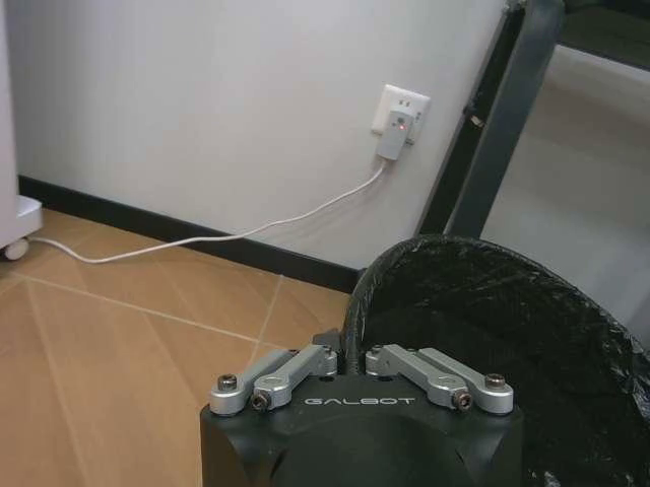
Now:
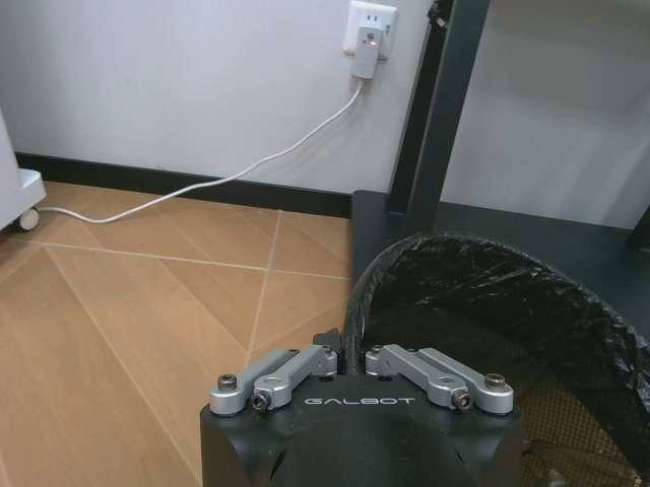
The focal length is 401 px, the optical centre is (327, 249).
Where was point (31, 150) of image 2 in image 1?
[37, 176]
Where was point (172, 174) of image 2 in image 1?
[178, 222]
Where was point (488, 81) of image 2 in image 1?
[512, 180]
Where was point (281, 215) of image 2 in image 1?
[282, 281]
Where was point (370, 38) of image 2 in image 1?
[400, 121]
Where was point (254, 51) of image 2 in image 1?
[282, 116]
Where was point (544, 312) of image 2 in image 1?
moved
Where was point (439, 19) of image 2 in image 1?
[474, 117]
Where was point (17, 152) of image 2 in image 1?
[21, 176]
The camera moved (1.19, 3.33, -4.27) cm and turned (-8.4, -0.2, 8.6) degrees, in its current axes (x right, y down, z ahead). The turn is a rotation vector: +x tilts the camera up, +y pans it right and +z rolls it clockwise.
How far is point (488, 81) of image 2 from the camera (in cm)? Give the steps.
Match in image 1: (512, 180)
Lens distortion: small
Without the rotation = (512, 180) rotated by (8.4, 0.2, -8.6) degrees = (504, 89)
Parallax in x = 504 - 488 = 16 px
Pixels from centre = 504 - 327 = 177 px
Depth = (focal length · move right - pixels from centre · move ahead) / parallax = (401 · 1.19 - 177 · (-4.27)) / 16 = (477.19 - (-755.79)) / 16 = 1232.98 / 16 = 77.1 cm
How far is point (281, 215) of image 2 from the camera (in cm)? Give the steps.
Match in image 1: (282, 281)
Lens distortion: small
Without the rotation = (282, 281) rotated by (8.4, 0.2, -8.6) degrees = (284, 229)
Parallax in y = 229 - 215 = 14 px
Pixels from centre = 229 - 249 = -20 px
Depth = (focal length · move down - pixels from centre · move ahead) / parallax = (401 · 3.33 - (-20) · (-4.27)) / 14 = (1335.33 - 85.4) / 14 = 1249.93 / 14 = 89.3 cm
